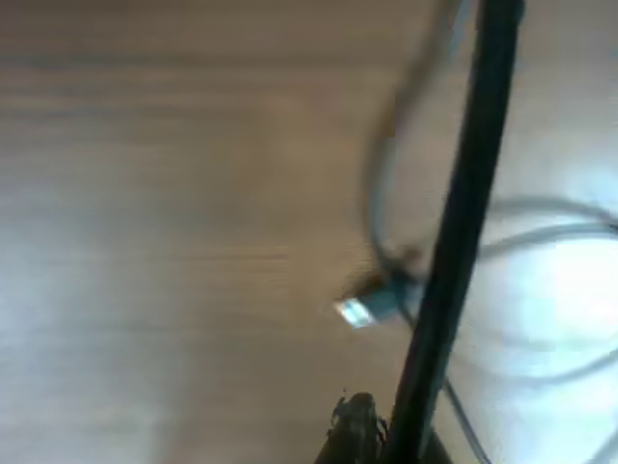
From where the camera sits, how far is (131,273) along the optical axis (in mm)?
269

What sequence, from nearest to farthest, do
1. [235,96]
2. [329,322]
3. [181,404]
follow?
[235,96], [329,322], [181,404]

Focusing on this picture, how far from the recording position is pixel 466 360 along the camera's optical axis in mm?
279

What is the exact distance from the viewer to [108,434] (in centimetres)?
32.9

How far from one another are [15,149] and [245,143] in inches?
3.73

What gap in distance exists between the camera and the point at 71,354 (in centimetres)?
29.9

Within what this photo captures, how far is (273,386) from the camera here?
29.9cm

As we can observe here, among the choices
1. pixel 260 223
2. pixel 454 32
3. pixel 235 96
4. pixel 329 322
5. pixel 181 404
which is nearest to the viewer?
pixel 454 32

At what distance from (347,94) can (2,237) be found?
0.555ft

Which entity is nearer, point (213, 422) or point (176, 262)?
point (176, 262)

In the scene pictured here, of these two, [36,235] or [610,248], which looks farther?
[36,235]

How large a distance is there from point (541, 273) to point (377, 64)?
0.126 meters

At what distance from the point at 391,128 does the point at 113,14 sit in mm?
112

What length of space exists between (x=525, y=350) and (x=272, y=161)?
0.532 ft

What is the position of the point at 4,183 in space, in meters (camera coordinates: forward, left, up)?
(0.251, 0.128, 0.021)

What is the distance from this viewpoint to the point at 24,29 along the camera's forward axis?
0.710 feet

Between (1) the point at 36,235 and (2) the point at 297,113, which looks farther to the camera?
(1) the point at 36,235

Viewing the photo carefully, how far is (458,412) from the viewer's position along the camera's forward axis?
0.299 m

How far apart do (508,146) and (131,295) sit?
188 mm

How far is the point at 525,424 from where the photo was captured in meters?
0.299

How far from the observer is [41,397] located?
1.041 ft

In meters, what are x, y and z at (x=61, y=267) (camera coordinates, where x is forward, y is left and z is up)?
(0.271, 0.113, -0.016)

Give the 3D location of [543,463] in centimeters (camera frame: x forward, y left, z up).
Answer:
(31.5, -14.2, -14.1)
